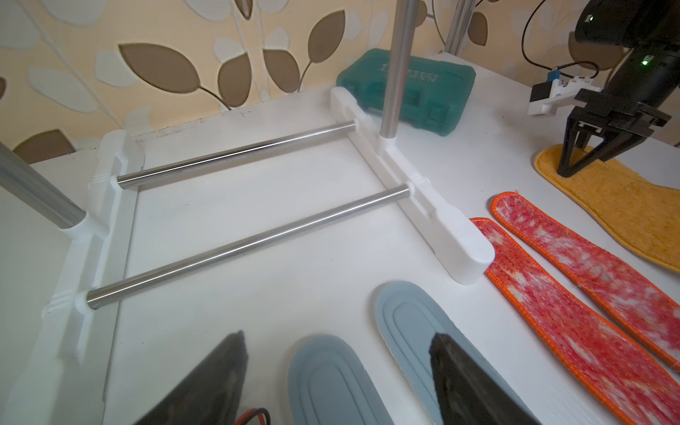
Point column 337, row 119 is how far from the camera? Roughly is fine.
0.45 m
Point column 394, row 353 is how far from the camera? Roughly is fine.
0.21 m
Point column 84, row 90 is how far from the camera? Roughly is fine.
0.39 m
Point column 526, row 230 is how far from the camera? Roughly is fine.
0.30 m
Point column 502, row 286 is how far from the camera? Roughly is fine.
0.25 m
